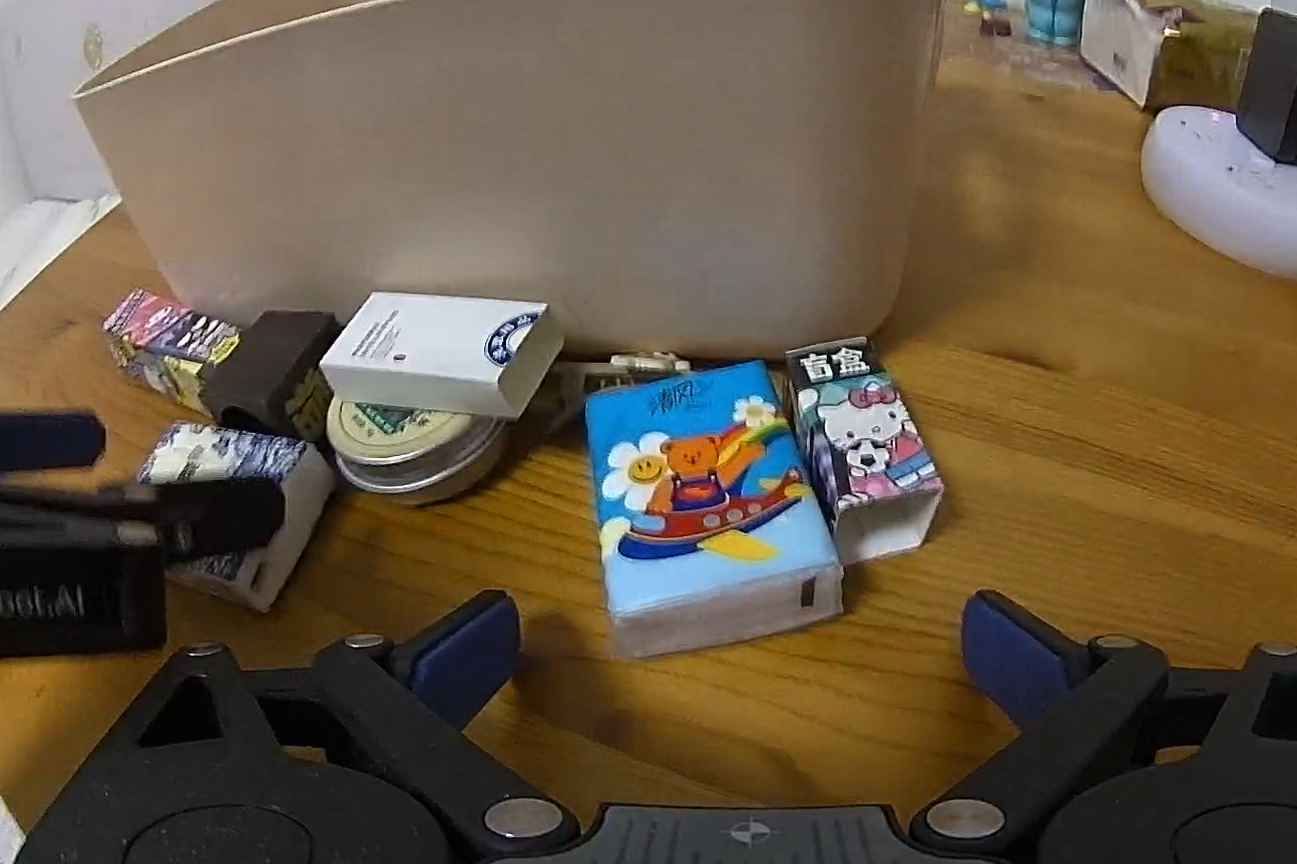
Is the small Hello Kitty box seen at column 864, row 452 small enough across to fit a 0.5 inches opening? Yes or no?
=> no
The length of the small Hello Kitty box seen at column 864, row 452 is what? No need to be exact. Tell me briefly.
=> About 2 inches.
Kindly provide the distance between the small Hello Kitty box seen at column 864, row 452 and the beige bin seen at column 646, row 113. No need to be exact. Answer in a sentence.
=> The distance is about 3 inches.
